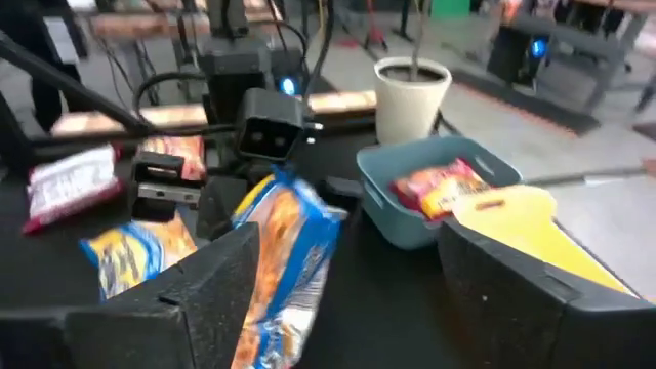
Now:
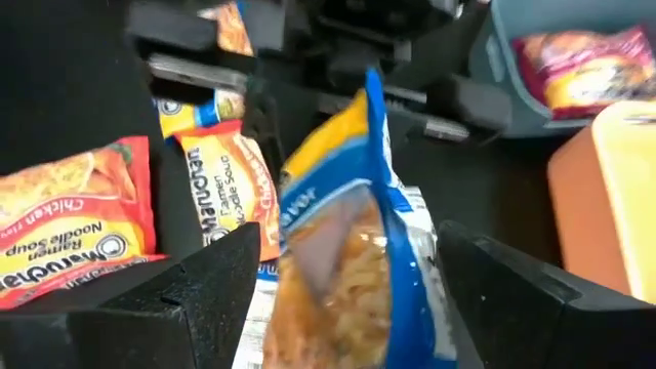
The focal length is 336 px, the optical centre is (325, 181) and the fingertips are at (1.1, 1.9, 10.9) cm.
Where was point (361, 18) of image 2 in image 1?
[262, 148]
